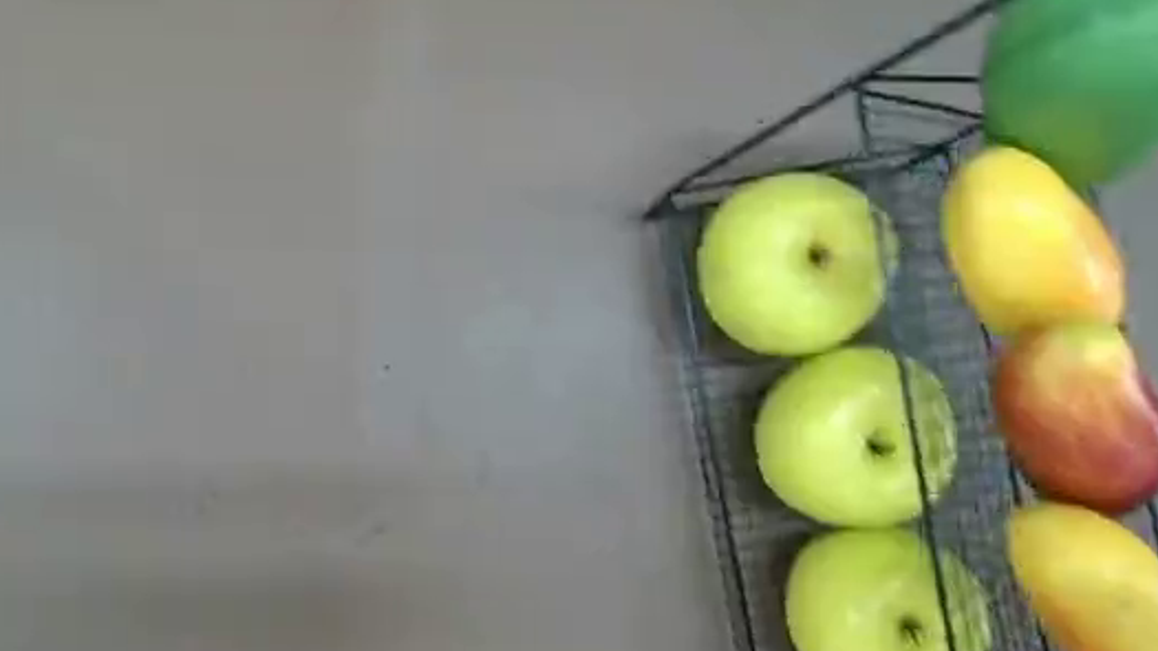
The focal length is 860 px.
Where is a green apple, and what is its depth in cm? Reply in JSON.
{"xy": [832, 422], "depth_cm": 49.1}
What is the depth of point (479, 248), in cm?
58.9
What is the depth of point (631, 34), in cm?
59.0
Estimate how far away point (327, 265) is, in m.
0.589
